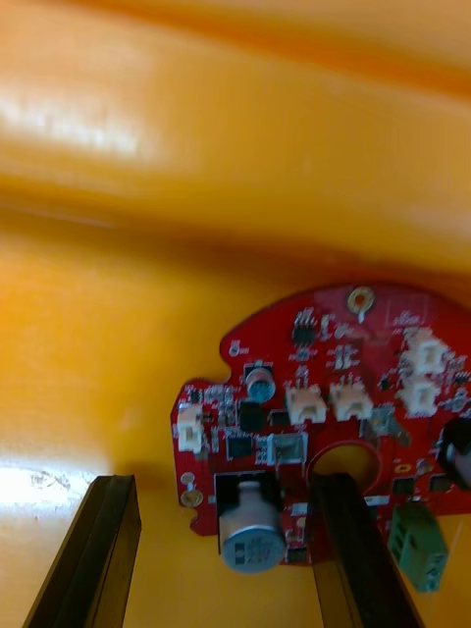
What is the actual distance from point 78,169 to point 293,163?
0.052m

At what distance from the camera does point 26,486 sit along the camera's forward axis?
0.108 m

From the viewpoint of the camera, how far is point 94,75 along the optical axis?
0.290ft

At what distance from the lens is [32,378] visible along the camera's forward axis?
10.2cm

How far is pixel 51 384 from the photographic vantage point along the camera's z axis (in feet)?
0.335

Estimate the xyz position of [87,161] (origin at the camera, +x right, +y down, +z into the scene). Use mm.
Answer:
(-33, -34, 92)

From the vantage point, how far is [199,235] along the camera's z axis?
0.318ft

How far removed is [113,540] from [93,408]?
3.4 centimetres

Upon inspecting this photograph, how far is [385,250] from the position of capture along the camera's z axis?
99mm

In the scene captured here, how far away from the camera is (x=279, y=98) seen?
0.092 m

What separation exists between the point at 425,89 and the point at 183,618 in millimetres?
166

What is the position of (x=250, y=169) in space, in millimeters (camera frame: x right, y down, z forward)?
(6, -33, 94)

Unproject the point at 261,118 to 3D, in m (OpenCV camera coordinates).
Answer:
(0.008, -0.045, 0.092)

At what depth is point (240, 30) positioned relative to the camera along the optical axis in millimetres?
89

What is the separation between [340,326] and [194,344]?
1.48 inches

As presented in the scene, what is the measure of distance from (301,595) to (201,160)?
0.133 m

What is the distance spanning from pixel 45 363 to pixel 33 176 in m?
0.047

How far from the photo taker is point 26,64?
3.42 inches
